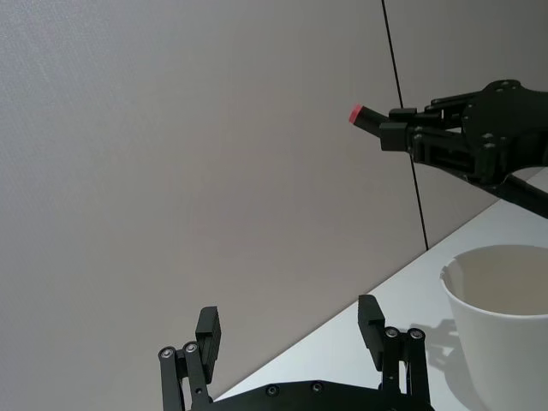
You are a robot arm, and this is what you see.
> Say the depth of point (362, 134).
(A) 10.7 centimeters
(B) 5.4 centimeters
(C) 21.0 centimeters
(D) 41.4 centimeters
D
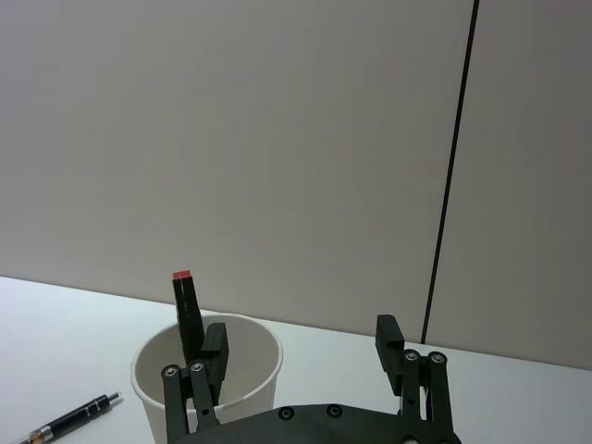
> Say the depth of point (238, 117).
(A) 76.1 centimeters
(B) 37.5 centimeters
B
